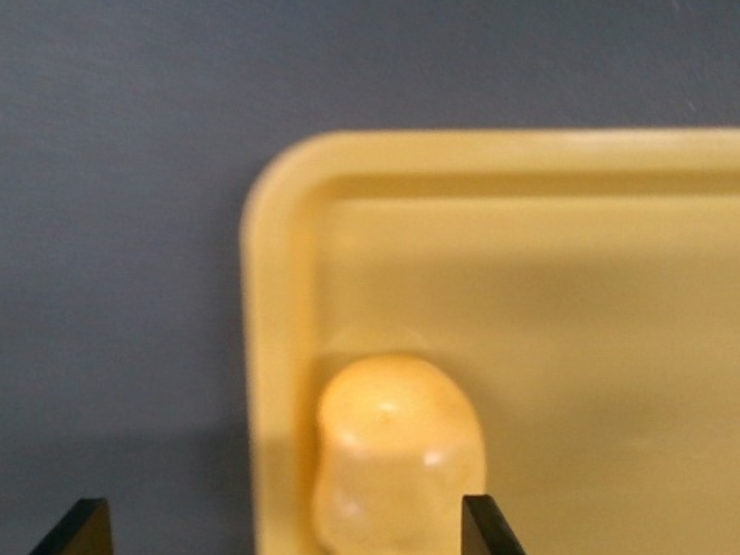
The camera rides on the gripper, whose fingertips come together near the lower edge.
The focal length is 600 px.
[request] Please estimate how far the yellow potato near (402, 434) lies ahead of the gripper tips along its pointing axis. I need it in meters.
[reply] The yellow potato near (402, 434) lies ahead of the gripper tips, along the gripper axis, by 0.052 meters.
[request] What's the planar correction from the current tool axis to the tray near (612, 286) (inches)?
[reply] In the gripper frame, pointing the fingers straight at the tray near (612, 286) calls for a shift of 5.0 inches to the right and 2.5 inches up.
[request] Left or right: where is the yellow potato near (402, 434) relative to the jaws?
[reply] To grasp the yellow potato near (402, 434), the jaws have to slide right.
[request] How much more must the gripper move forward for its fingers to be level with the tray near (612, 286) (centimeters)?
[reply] The along-axis distance from the fingertips to the tray near (612, 286) works out to 8.9 centimeters.
